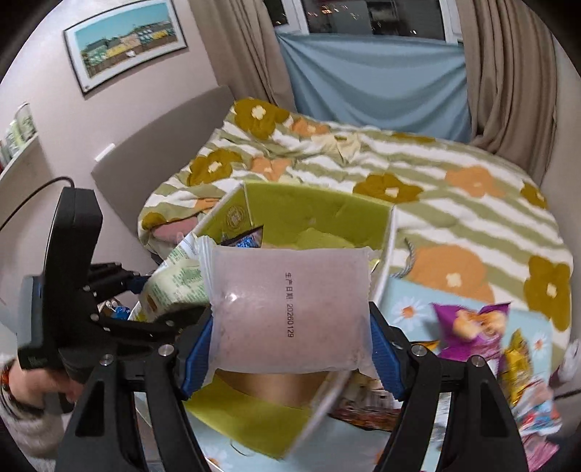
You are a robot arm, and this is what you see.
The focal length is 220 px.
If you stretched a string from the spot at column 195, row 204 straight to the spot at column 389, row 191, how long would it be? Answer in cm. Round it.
72 centimetres
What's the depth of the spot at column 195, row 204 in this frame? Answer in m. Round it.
0.80 metres
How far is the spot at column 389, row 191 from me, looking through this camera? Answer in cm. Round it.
71 centimetres
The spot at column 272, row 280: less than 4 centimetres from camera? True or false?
False
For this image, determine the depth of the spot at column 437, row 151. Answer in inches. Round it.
30 inches
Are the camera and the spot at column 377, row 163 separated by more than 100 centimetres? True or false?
False
